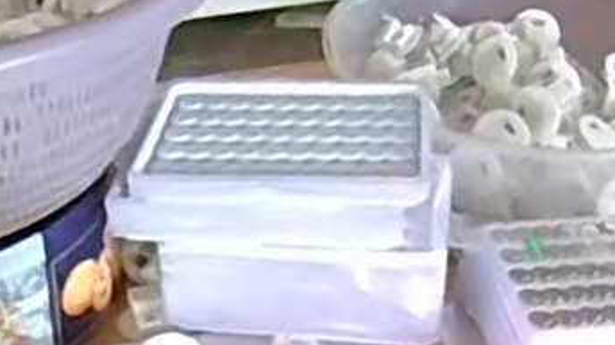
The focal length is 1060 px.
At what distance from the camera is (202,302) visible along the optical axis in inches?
19.58

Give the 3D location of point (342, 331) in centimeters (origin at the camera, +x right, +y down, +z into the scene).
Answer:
(1.6, 7.4, 49.8)

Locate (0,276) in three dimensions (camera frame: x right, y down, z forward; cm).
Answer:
(-12.6, 4.3, 45.2)

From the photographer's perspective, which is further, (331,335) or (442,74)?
(442,74)

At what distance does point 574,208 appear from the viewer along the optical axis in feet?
1.899

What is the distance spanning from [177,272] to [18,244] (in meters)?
0.074

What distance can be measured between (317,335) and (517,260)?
0.101 m

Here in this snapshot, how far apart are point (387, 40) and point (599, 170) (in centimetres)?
17.2

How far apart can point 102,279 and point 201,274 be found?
0.052 m

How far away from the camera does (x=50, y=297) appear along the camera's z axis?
47.5 cm

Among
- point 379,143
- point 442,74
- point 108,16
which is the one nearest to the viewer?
point 108,16

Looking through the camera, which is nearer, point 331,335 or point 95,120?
point 95,120

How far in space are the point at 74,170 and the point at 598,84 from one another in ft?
1.216

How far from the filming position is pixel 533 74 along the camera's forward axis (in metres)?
0.657

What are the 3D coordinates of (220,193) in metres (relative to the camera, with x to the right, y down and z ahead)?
(-0.037, 0.009, 0.463)

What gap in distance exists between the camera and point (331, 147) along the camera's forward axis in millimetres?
486

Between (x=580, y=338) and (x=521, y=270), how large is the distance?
0.153 ft

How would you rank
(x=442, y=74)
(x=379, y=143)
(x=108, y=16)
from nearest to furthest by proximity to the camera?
(x=108, y=16)
(x=379, y=143)
(x=442, y=74)

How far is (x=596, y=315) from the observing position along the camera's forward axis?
0.469 m

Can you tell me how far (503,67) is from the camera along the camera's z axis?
25.41 inches

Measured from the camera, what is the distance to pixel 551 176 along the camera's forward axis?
580 mm

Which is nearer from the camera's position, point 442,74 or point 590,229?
point 590,229

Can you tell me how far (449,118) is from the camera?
0.637m
